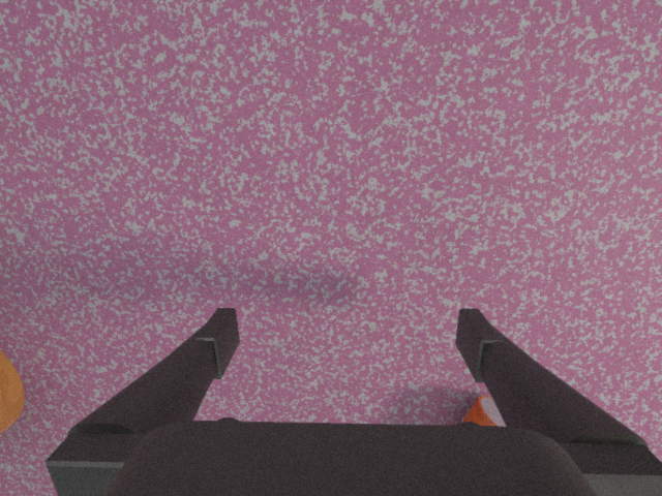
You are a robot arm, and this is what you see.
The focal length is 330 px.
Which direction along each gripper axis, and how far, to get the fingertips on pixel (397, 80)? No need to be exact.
0.01 m to the right; 0.07 m up; 0.02 m forward.
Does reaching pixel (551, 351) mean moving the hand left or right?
Right.
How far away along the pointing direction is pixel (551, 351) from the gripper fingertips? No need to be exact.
0.02 m.
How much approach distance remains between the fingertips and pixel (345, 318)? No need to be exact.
0.02 m.
